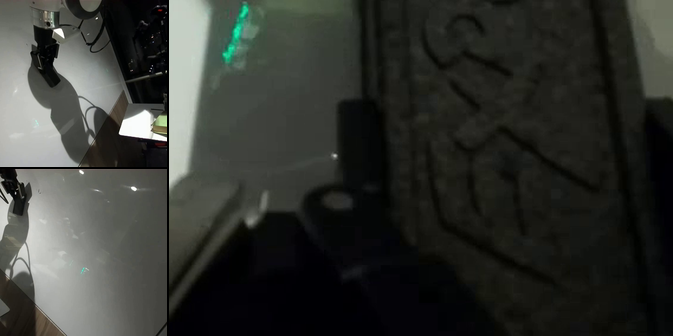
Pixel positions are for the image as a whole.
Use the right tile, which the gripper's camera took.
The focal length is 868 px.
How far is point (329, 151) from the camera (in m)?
0.188
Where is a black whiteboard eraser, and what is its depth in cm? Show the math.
Position in the image: (502, 43)
Endpoints: (381, 112), (636, 64)
Size in the image = √((636 − 381)² + (112 − 64)²) = 259 px
Actual size ≈ 4.7 cm
Distance = focal length × actual size ÷ size in the image = 868 × 4.7 ÷ 259 = 15.8 cm
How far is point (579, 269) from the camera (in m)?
0.142
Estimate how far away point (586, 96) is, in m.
0.155
